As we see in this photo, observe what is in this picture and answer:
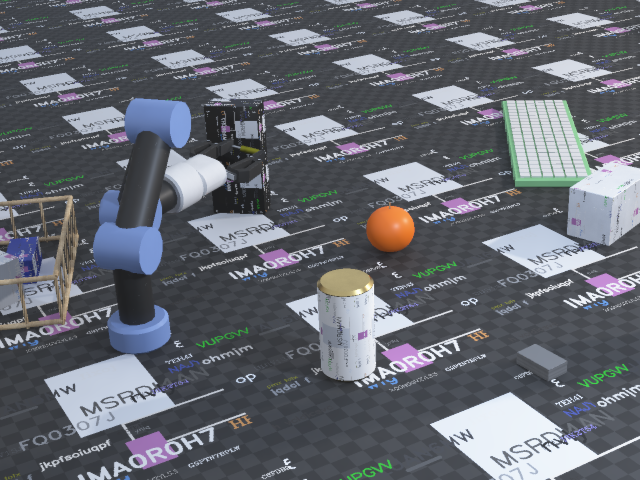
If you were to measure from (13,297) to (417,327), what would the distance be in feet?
1.853

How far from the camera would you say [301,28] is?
2.824m

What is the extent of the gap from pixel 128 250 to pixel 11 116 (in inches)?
43.44

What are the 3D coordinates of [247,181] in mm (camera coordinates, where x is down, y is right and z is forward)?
(-86, -107, 1523)

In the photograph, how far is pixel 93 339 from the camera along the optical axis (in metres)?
1.346

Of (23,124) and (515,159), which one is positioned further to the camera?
(23,124)

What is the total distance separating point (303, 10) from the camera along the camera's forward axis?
118.93 inches

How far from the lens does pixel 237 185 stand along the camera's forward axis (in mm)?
1674

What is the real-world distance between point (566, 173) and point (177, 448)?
0.909 meters

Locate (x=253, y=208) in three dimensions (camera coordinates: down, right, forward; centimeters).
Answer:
(-5.1, -10.8, 168.6)

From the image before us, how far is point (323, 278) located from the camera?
3.962 ft

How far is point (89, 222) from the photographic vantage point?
1691 millimetres

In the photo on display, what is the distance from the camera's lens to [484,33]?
2.686 m

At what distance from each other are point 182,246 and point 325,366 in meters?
0.445

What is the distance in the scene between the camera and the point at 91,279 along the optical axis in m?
1.504

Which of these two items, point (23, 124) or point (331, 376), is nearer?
point (331, 376)

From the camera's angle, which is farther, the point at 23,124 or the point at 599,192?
the point at 23,124
